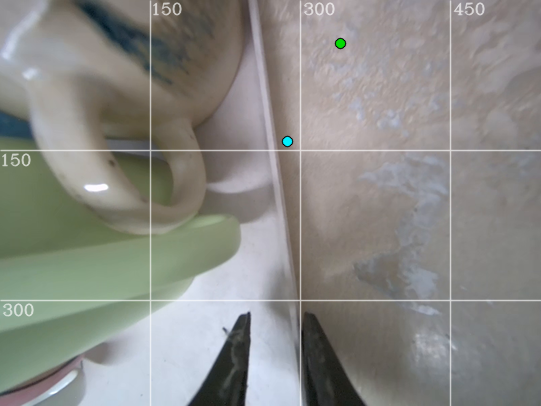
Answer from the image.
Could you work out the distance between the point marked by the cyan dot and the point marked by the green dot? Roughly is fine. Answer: 45 mm
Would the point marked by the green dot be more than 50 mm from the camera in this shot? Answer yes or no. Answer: yes
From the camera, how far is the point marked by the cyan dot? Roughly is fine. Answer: 105 mm
